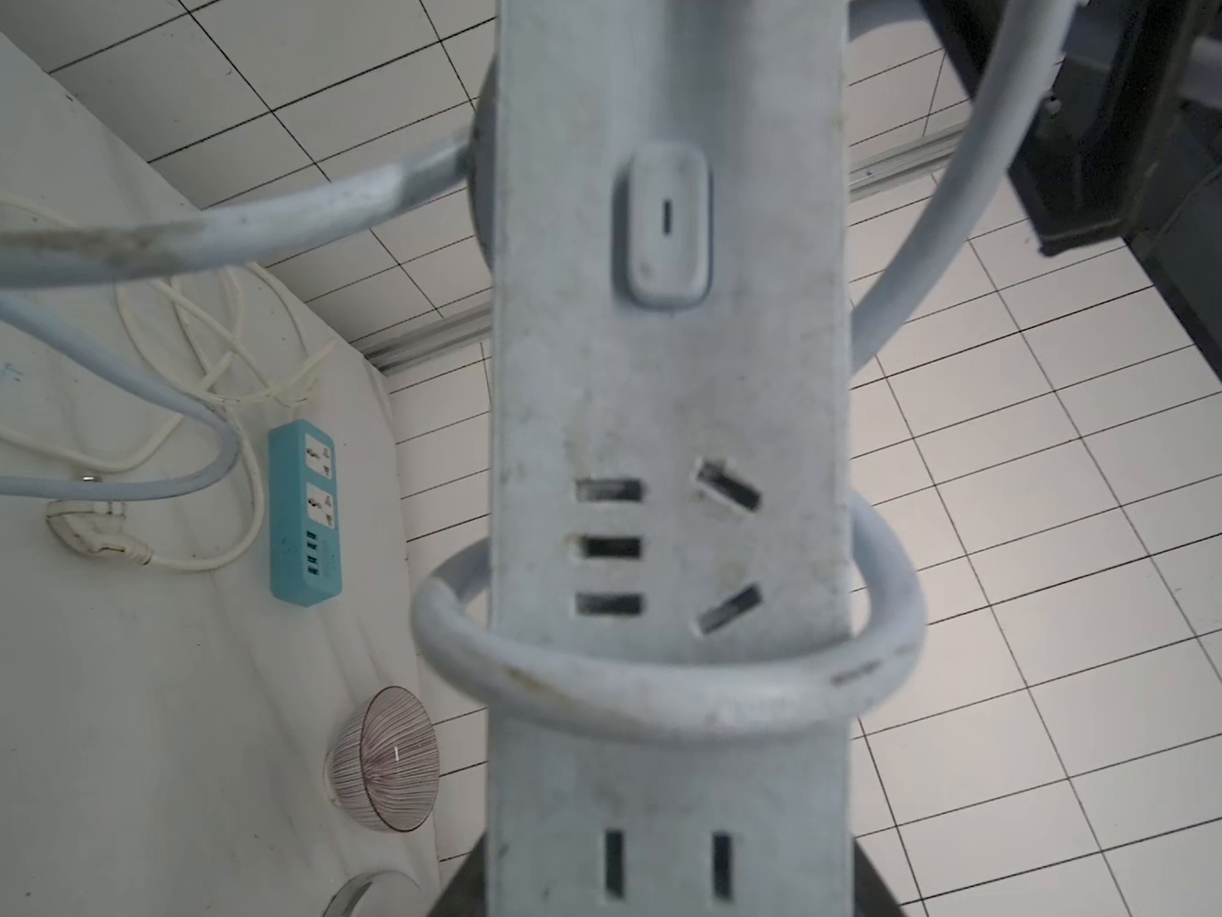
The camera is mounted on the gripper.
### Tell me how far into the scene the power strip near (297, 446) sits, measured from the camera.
54.5 centimeters

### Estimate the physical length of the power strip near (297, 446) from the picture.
16.0 centimeters

